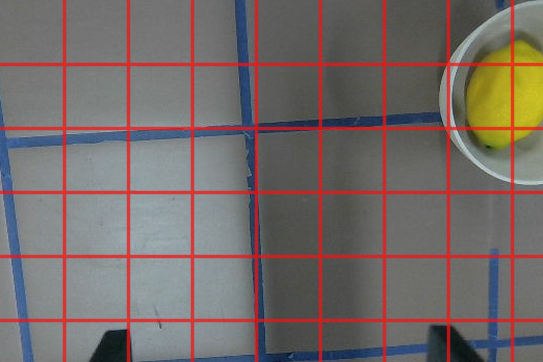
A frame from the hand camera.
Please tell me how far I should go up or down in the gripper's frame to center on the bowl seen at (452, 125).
6.2 centimetres up
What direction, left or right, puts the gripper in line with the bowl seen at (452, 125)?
right
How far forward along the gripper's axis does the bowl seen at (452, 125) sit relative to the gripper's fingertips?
25.2 centimetres
